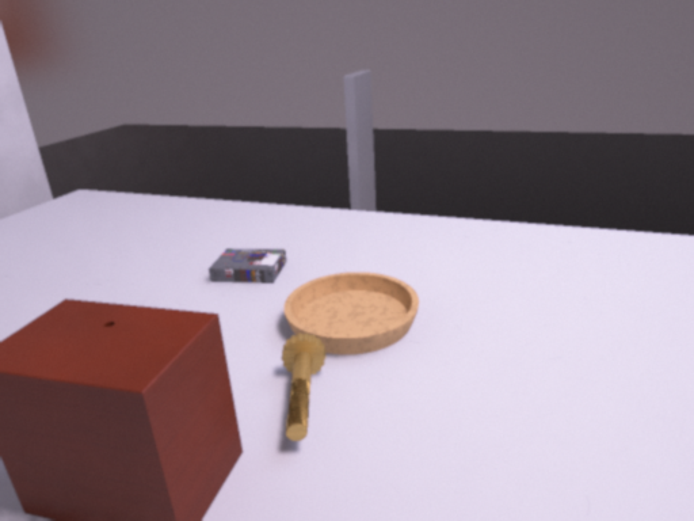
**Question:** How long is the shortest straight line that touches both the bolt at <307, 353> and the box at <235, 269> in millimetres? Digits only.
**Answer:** 111

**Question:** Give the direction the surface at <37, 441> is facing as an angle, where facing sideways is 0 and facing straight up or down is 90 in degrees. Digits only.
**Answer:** 0

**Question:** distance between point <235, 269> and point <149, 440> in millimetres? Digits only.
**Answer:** 229

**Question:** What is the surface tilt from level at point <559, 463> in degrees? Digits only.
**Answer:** 0

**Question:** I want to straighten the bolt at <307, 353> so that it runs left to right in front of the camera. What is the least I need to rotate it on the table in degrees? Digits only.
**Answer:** 89

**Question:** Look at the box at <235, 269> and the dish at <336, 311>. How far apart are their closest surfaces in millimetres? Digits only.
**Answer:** 40

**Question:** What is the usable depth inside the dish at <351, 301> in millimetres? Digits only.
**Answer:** 11

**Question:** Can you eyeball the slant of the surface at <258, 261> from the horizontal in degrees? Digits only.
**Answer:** 0

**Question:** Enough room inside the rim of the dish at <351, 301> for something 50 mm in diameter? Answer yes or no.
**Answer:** yes

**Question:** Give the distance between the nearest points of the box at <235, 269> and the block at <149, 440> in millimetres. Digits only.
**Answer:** 159

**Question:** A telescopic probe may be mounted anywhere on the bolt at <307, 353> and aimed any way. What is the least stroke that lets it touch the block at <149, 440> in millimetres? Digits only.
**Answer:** 21

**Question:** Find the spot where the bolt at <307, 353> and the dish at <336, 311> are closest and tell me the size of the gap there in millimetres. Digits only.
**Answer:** 9

